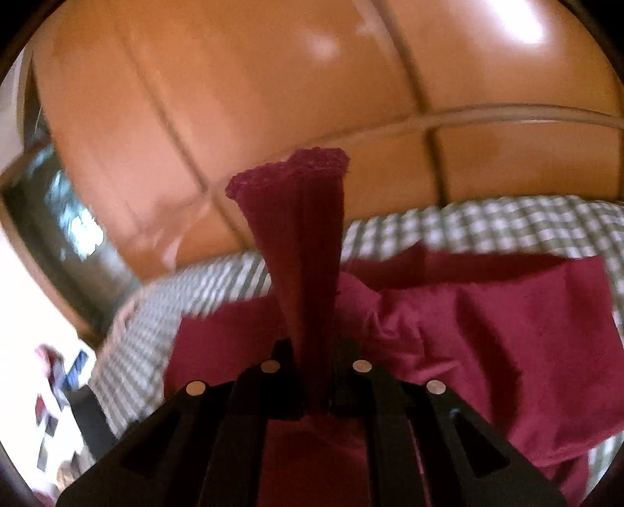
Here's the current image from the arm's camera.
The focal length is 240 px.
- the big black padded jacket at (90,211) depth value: No big black padded jacket in view.
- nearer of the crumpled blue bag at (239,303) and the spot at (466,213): Can't see any crumpled blue bag.
